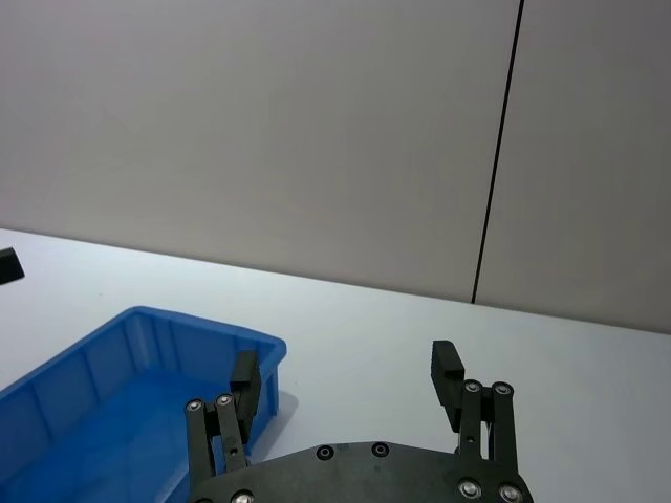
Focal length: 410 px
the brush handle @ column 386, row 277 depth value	Not in this picture.
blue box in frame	YES.
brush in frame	NO.
